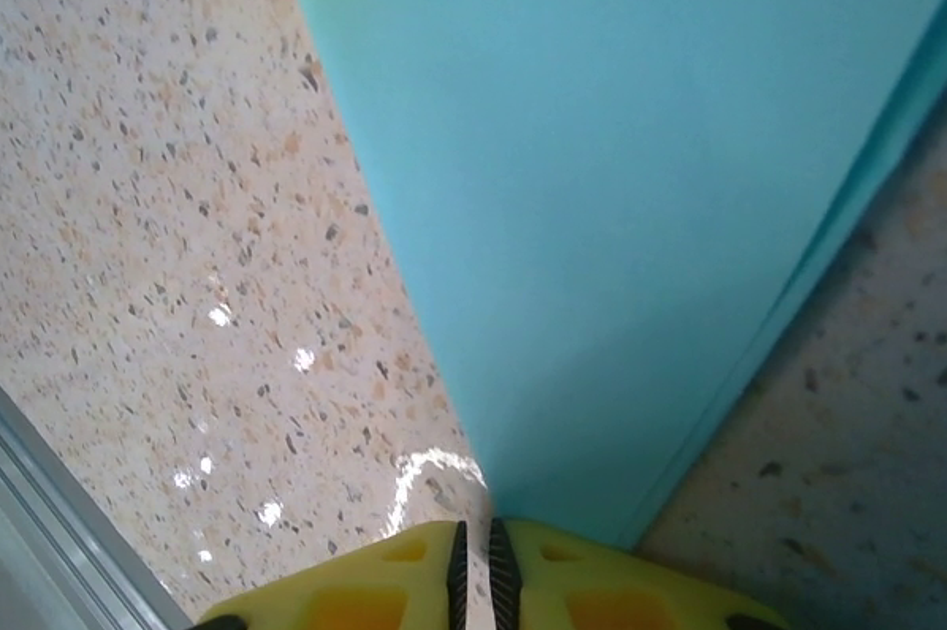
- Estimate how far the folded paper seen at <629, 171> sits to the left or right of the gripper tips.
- Right: 14 millimeters
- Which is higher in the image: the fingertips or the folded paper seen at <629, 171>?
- The folded paper seen at <629, 171>
